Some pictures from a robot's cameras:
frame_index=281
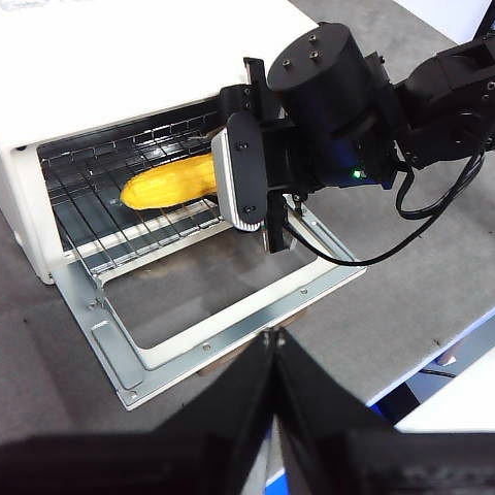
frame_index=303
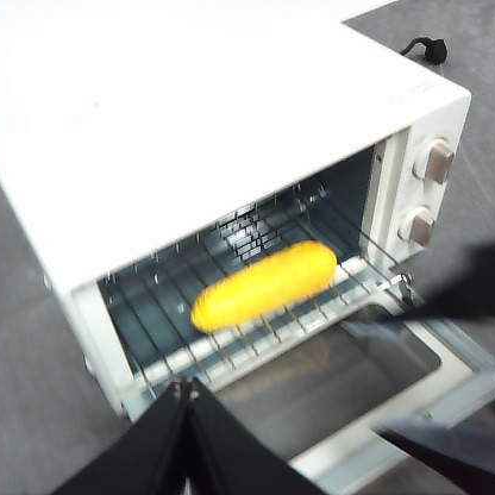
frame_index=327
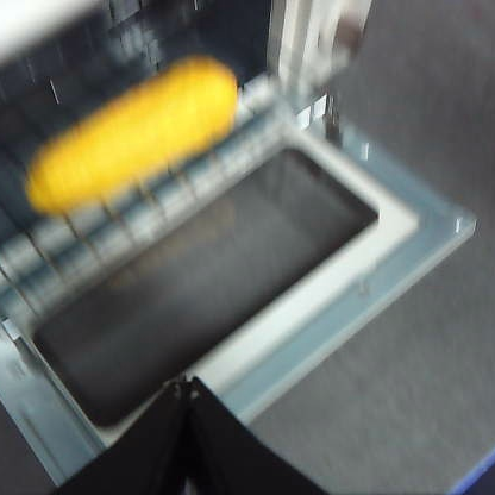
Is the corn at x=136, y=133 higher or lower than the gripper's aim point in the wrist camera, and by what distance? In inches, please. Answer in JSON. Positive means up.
{"up_in": 1.8}
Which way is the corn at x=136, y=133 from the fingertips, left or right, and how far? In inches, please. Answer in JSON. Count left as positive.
{"left_in": 1.1}
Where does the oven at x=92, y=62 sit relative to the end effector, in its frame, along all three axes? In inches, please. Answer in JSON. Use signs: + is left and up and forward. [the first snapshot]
{"left_in": 6.1, "up_in": 3.1, "forward_in": 12.6}
